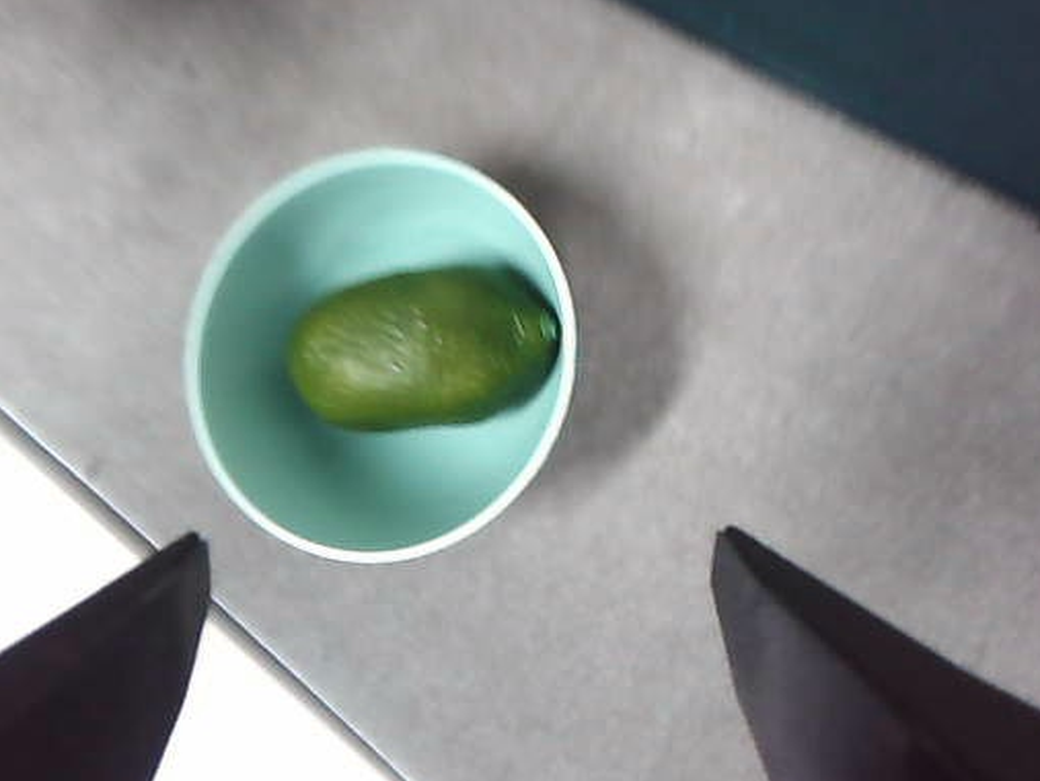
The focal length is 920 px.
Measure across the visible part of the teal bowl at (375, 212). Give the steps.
Actual size ≈ 12.0 cm
Opposite edges: (359, 562), (400, 151)
Apparent size = sqrt((400 - 359)^2 + (562 - 151)^2) = 413 px
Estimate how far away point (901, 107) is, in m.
0.283
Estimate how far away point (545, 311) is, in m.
0.281
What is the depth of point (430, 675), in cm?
30.6
